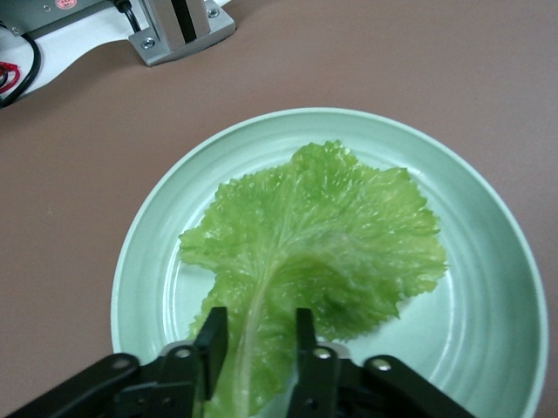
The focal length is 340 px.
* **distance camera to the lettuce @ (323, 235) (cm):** 16.2
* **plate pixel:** (488, 244)
